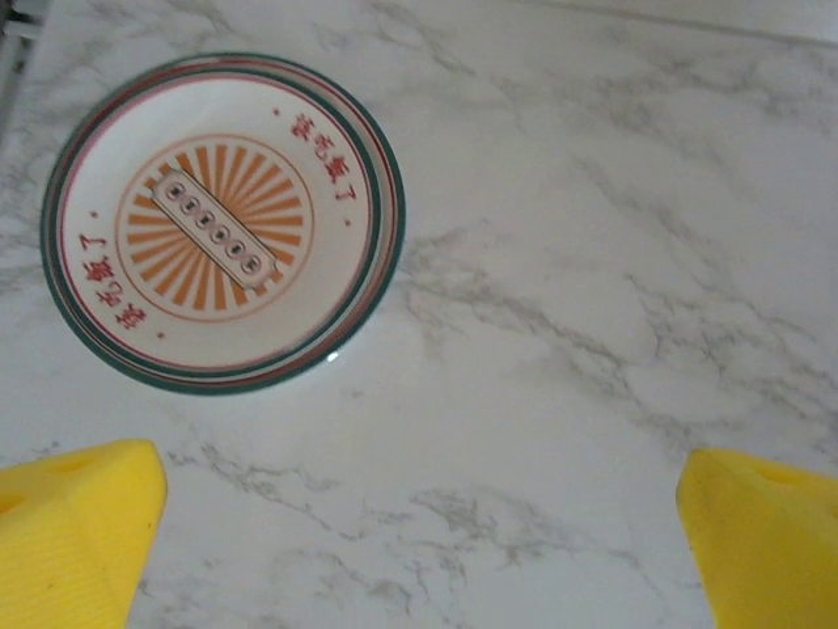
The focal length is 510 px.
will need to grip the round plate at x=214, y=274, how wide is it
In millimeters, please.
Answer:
194 mm
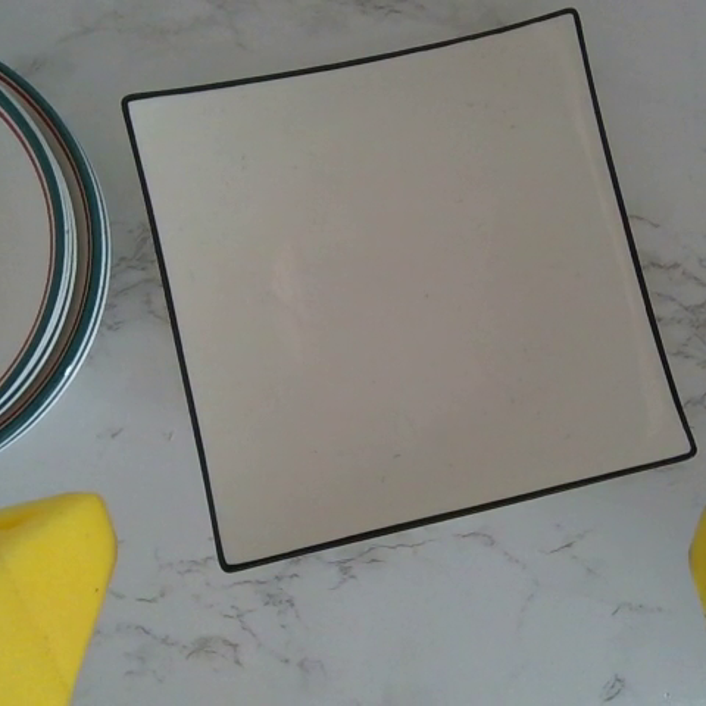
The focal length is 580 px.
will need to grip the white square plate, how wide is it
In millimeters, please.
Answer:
219 mm
